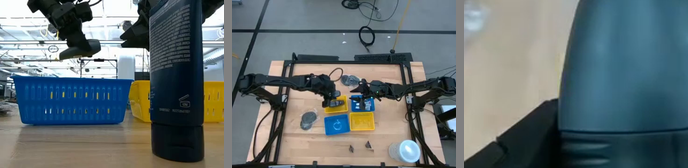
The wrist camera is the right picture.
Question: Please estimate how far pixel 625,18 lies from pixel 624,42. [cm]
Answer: 0.5cm.

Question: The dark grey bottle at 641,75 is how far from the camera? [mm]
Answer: 70mm.

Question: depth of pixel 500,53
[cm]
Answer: 28.7cm.

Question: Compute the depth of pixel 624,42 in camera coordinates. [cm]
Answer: 7.2cm.

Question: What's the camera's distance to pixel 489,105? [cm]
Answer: 27.6cm.

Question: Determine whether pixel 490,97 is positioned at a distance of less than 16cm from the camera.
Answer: No.

